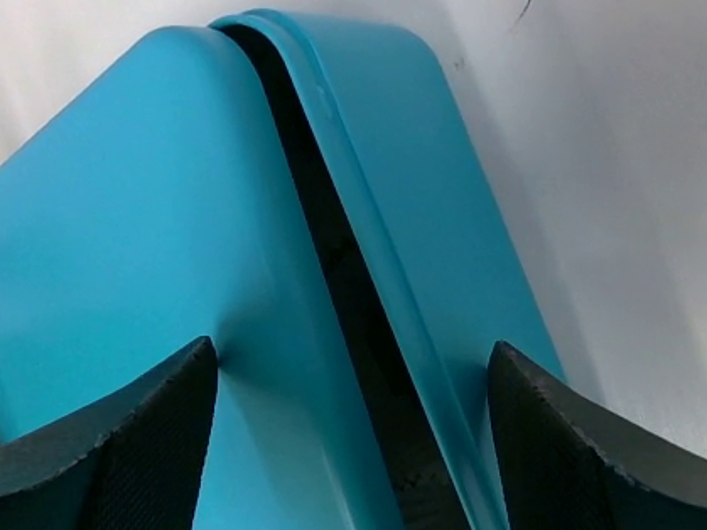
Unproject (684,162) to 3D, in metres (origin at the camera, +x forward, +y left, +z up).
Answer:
(0.152, -0.077, 0.024)

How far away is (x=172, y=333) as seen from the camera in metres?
0.169

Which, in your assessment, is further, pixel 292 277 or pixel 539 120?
pixel 539 120

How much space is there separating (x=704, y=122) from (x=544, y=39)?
0.144ft

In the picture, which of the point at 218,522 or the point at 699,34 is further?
the point at 218,522

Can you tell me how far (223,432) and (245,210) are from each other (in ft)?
0.183

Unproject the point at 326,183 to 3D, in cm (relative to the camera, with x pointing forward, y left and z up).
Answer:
(14.9, 0.6, 1.8)

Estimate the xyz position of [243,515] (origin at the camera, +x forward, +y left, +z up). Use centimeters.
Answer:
(16.1, 2.7, -6.2)

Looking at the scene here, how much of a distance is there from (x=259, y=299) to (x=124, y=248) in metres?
0.052

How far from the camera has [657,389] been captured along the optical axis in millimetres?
166

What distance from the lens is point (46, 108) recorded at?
0.314 m

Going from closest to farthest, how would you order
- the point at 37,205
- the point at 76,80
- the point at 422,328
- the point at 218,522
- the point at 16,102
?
the point at 422,328 → the point at 218,522 → the point at 37,205 → the point at 76,80 → the point at 16,102

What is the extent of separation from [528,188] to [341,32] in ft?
0.207

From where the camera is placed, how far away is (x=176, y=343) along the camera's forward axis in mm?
169

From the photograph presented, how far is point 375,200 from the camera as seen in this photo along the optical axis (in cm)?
14.5

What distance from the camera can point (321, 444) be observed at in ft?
0.467

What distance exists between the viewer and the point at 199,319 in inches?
6.36

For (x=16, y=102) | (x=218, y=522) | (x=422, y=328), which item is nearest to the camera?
(x=422, y=328)

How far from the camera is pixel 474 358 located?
0.148m

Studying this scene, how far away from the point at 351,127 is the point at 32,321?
0.133 metres

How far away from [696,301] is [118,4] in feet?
0.776

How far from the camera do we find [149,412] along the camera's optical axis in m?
0.104

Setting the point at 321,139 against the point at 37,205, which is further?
the point at 37,205
